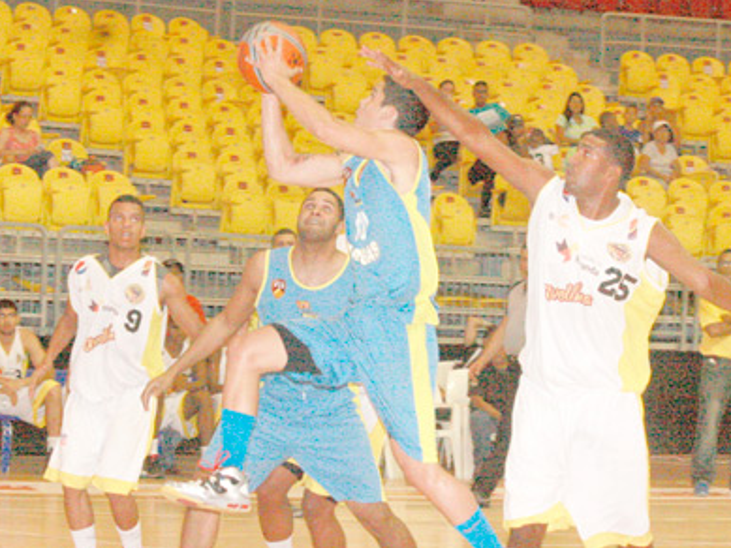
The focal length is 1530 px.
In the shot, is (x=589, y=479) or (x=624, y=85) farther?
(x=624, y=85)

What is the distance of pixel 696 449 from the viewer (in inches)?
498

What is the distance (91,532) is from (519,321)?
181 inches

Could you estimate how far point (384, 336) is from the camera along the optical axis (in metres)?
5.73

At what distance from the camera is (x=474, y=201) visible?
17379 mm

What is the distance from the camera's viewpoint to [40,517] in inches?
379

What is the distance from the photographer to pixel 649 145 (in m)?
18.1

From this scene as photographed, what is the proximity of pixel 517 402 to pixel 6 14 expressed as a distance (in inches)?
523

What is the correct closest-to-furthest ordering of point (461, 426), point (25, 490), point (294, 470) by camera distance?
point (294, 470), point (25, 490), point (461, 426)

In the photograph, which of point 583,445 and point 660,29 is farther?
point 660,29

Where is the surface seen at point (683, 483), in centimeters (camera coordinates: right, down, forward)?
(280, 185, 1359)

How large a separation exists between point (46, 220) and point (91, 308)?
7.56 metres

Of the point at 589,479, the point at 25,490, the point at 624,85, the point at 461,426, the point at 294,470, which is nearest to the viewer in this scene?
the point at 589,479

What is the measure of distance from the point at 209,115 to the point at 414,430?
11439mm

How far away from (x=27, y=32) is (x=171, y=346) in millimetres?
5960

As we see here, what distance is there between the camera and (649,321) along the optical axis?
525cm

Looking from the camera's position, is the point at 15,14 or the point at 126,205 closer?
the point at 126,205

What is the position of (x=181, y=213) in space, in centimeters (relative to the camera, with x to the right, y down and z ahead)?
(-186, -62, 1544)

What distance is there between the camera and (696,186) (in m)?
17.3

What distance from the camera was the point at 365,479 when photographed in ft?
19.8

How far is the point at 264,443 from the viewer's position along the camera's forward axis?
19.7 feet

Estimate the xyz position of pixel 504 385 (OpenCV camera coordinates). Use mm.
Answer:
(982, 791, 10862)

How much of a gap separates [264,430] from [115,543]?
294 centimetres
